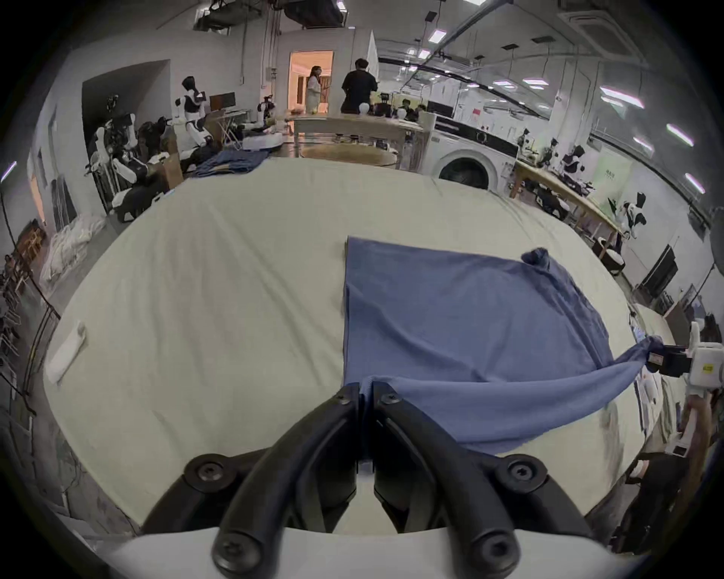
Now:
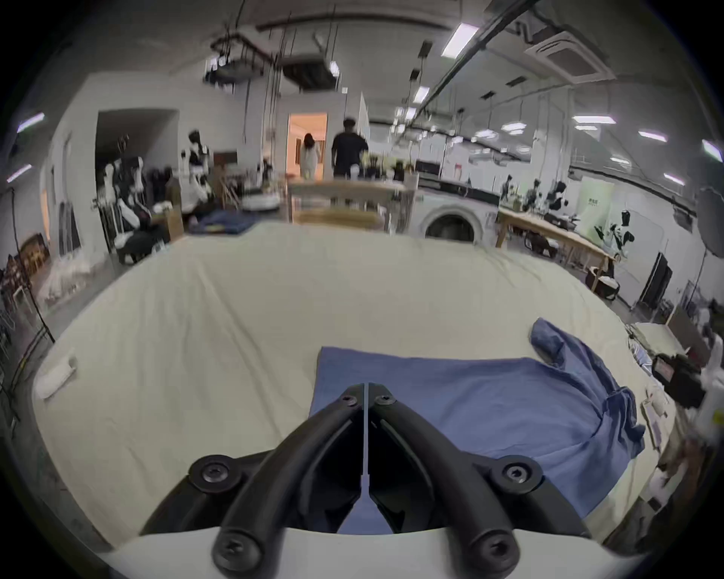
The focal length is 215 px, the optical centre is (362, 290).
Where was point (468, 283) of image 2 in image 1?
[485, 226]
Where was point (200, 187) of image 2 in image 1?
[198, 133]
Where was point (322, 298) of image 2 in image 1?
[344, 229]
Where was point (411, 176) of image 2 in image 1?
[426, 117]
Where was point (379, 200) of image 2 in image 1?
[391, 138]
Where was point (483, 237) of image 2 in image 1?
[497, 185]
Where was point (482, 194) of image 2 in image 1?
[500, 142]
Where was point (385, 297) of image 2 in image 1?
[407, 231]
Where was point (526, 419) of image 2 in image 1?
[539, 362]
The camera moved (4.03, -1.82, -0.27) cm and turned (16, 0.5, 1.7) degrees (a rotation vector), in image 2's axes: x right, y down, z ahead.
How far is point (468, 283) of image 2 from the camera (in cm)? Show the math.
In image 1: (485, 226)
Lens distortion: too large to triangulate
Depth by eye ≈ 56.3 cm
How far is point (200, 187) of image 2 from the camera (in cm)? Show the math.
In image 1: (198, 133)
Lens distortion: too large to triangulate
Depth by eye ≈ 245.4 cm
